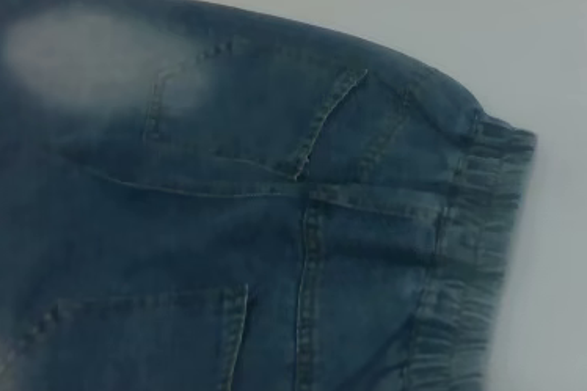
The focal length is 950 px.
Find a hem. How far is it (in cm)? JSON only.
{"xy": [457, 311], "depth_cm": 52.5}
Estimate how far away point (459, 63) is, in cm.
68.3
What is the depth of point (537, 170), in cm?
60.6
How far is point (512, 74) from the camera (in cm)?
67.3
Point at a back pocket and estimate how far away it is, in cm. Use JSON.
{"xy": [115, 390], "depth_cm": 48.9}
